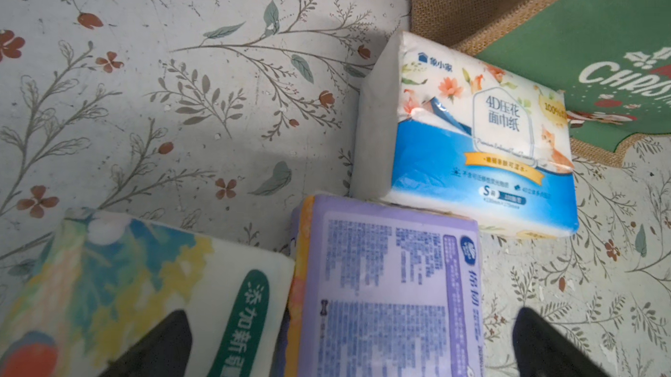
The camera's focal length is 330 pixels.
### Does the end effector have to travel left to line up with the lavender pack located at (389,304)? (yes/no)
No

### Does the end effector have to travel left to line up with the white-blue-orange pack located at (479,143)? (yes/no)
No

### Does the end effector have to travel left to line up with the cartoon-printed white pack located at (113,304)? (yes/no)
Yes

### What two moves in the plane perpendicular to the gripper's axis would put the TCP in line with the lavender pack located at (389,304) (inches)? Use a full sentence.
Move the gripper 0.7 inches to the right and 1.5 inches down.

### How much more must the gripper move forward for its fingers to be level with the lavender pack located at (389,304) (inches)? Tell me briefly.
It's 1.4 inches.

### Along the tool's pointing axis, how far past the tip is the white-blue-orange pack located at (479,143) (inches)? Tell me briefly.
3.8 inches or so.

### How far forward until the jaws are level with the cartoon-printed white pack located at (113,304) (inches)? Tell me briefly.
0.5 inches in the pointing direction.

